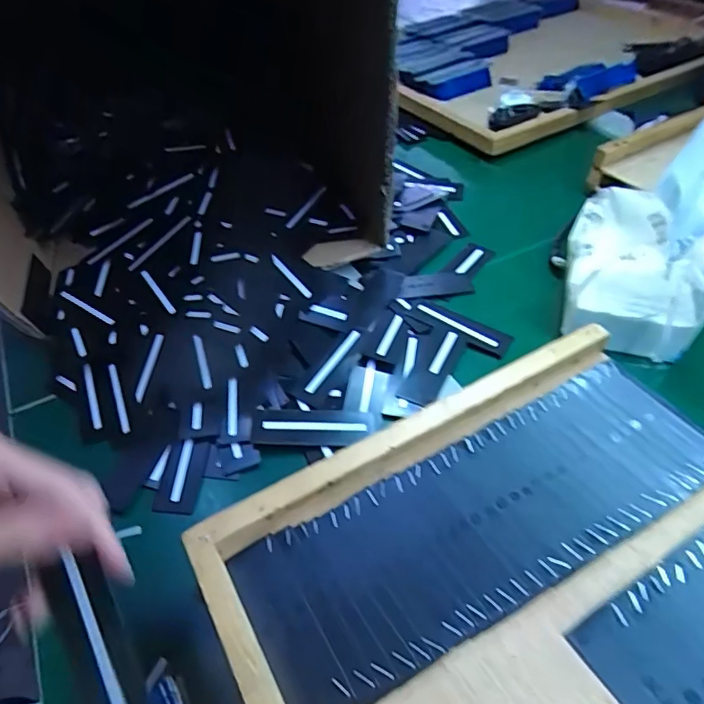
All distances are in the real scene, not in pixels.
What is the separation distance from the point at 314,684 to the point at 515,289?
39.6cm

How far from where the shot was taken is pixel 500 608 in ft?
0.798

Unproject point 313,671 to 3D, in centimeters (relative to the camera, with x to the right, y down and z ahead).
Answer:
(-1.8, 15.0, 22.3)

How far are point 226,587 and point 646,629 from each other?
0.199 meters

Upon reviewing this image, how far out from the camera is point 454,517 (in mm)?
279

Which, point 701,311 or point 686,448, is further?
point 701,311

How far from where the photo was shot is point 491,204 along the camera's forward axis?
0.637 m

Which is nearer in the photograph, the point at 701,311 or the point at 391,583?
the point at 391,583

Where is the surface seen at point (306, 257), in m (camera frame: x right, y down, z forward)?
(-0.045, -0.087, 0.495)

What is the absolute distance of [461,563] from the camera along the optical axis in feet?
0.851

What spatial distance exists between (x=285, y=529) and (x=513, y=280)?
35.4 centimetres

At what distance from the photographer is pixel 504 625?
24.1cm

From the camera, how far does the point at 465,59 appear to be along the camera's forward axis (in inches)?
33.89

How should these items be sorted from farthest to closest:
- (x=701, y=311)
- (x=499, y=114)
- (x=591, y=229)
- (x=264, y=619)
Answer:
1. (x=499, y=114)
2. (x=591, y=229)
3. (x=701, y=311)
4. (x=264, y=619)

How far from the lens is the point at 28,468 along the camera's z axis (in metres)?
0.202

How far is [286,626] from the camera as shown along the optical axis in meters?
0.238

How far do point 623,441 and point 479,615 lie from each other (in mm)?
142

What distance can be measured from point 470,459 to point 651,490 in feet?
0.316

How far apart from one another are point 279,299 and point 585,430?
0.267 m

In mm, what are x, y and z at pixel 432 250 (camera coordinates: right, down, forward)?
(81, -102, 553)

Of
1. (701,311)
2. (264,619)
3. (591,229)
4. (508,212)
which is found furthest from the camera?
(508,212)

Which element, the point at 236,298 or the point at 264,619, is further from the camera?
the point at 236,298

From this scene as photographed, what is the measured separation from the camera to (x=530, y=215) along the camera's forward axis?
0.609 meters
